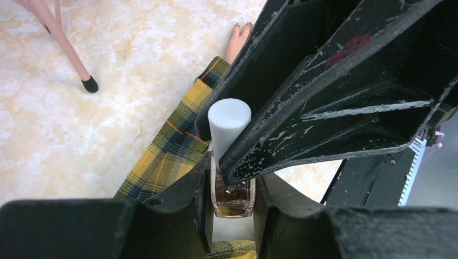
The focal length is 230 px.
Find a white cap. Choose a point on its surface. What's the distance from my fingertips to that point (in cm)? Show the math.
Where the fingertips would meet: pixel (232, 159), depth ≈ 14.9 cm
White cap: pixel (229, 121), depth ≈ 8.1 cm
Forward = object depth − fingertip depth = 8.1 − 14.9 = -6.8 cm
Right of the fingertips ≈ -0.1 cm
Down from the fingertips ≈ -2.2 cm
Total distance = √(forward² + right² + down²) = √((-6.8)² + (-0.1)² + (-2.2)²) = 7.1 cm
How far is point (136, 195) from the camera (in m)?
0.313
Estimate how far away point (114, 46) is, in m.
0.438
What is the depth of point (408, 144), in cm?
9.6
